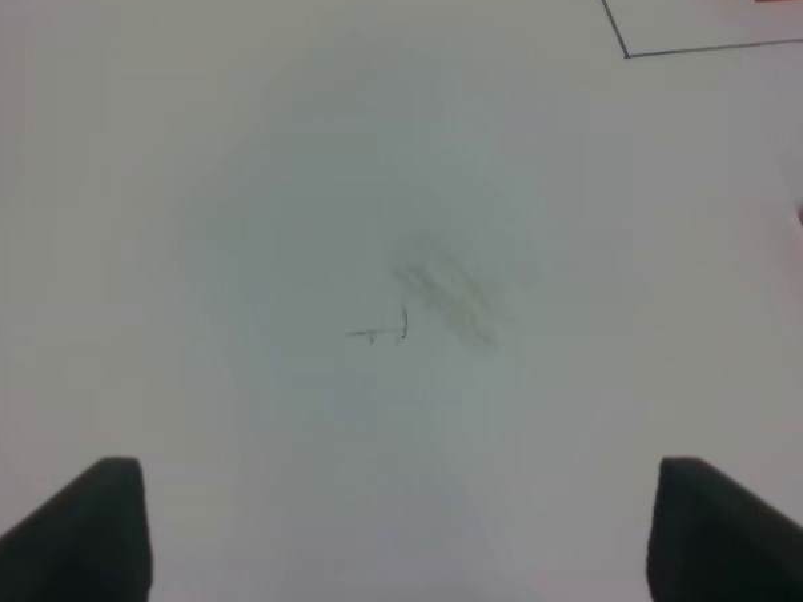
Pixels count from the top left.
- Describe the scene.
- A mostly bare white surface fills the view, with a faint grey smudge and a few thin dark marks near the middle. Two dark, blurry gripper fingers show in the bottom corners. At the upper right, thin dark lines meet at a corner, and bits of something red show at the edges of the photo.
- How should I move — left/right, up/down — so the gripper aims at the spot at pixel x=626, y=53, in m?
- right 0.148 metres, up 0.012 metres
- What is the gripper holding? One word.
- Nothing
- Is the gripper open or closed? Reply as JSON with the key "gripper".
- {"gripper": "open"}
